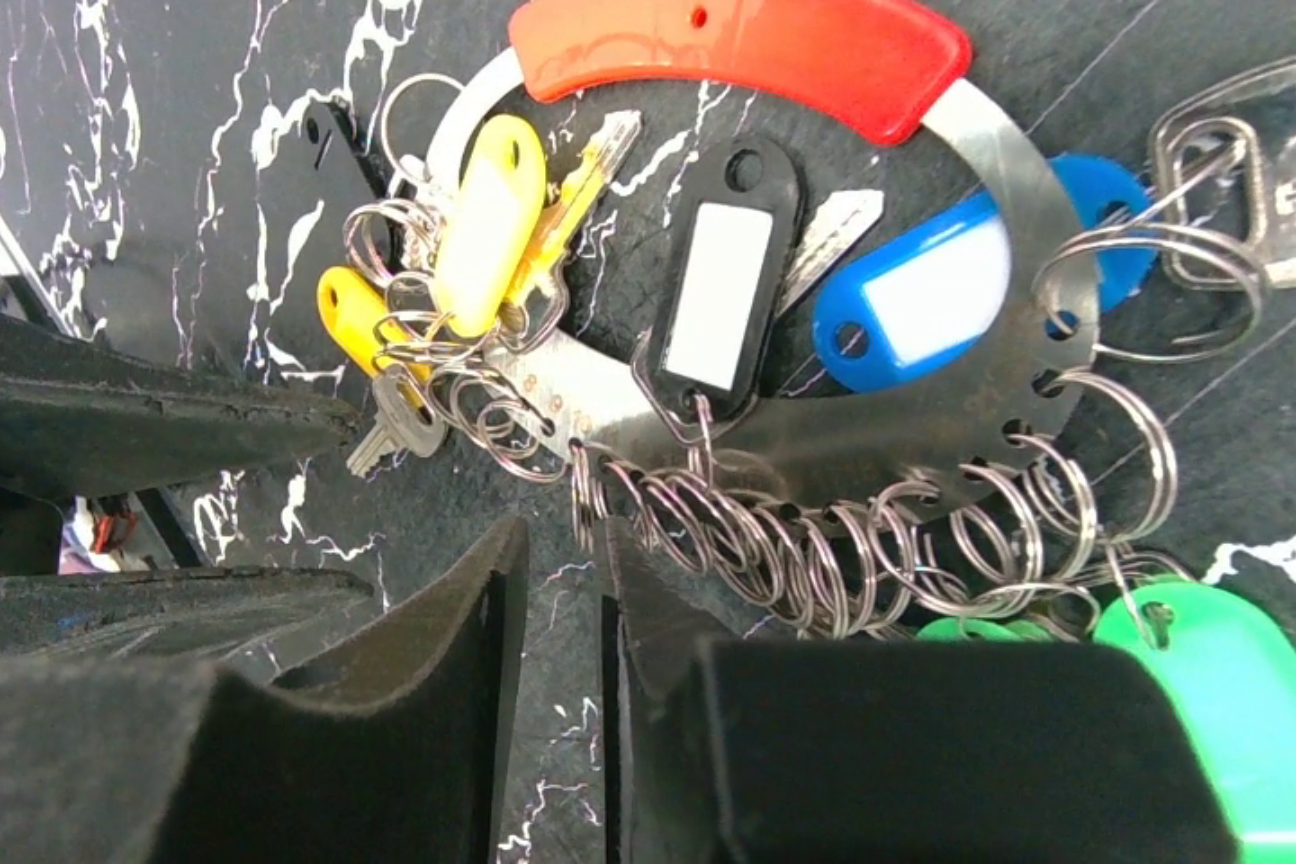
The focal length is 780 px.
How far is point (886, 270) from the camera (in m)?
0.118
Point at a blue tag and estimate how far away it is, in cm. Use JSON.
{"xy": [917, 292], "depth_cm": 11.6}
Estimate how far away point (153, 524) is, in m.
0.349
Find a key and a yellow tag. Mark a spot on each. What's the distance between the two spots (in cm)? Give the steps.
Key: at (540, 270), depth ≈ 15.3 cm
Yellow tag: at (497, 206), depth ≈ 15.1 cm
Difference across the image ≈ 1.5 cm
Depth difference = 15.3 - 15.1 = 0.2 cm
Straight-line distance = sqrt(difference across the image^2 + depth difference^2) = sqrt(1.5^2 + 0.2^2) = 1.5 cm
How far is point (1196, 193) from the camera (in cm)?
9.5
